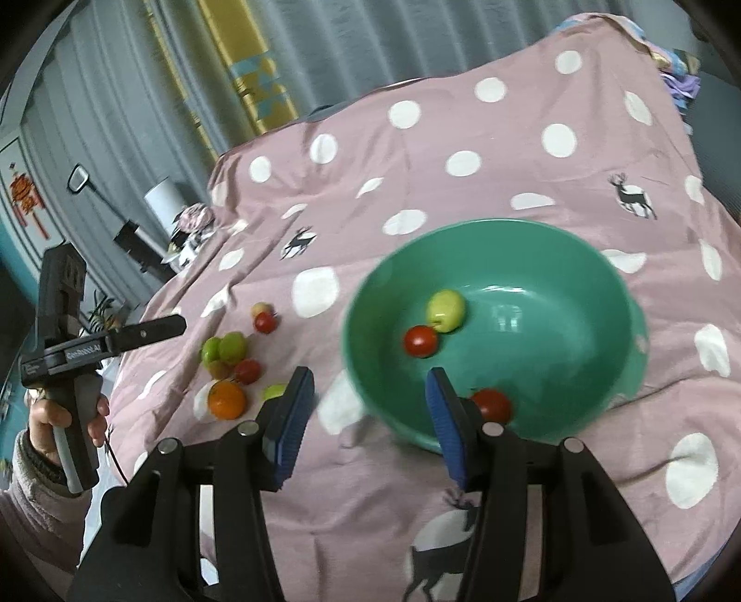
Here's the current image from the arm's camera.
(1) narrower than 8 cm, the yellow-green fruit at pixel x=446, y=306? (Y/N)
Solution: Y.
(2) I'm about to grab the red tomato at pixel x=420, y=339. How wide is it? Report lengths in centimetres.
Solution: Around 3.0 cm across.
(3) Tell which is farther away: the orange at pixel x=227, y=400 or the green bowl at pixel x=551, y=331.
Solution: It's the orange.
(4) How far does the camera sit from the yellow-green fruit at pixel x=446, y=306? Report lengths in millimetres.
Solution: The camera is 249 mm from the yellow-green fruit at pixel x=446, y=306.
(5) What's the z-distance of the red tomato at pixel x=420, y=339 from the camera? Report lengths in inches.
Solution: 9.5 in from the camera.
